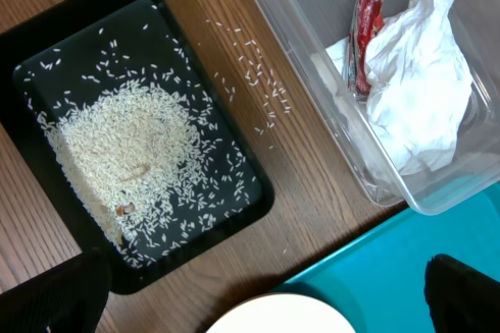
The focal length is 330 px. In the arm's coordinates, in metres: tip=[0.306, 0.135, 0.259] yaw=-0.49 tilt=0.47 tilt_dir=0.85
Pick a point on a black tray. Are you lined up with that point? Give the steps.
Black tray: at (21, 47)
Spot straight below the gripper: (241, 183)
Error right in the image ≈ -0.219 m
Error up in the image ≈ 0.137 m
Image right, in the arm's axes = (cos(yaw), sin(yaw)) = (cos(-0.49), sin(-0.49)) = (0.882, -0.471)
Image up, in the arm's axes = (-sin(yaw), cos(yaw)) = (0.471, 0.882)
Move = error right · image right + error up · image up = -0.219 · (0.882, -0.471) + 0.137 · (0.471, 0.882) = (-0.129, 0.224) m
New position = tip + move = (0.306, 0.135) + (-0.129, 0.224) = (0.177, 0.359) m
Distance to move = √((-0.129)² + 0.224²) = 0.258 m
Lined up (within 0.02 m)? 0.258 ≥ 0.02, so no
